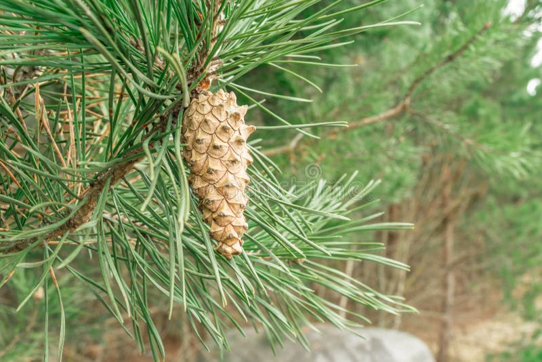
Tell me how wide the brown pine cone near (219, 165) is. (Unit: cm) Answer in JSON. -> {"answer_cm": 2.1}
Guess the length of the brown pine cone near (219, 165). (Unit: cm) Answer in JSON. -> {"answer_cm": 5.8}
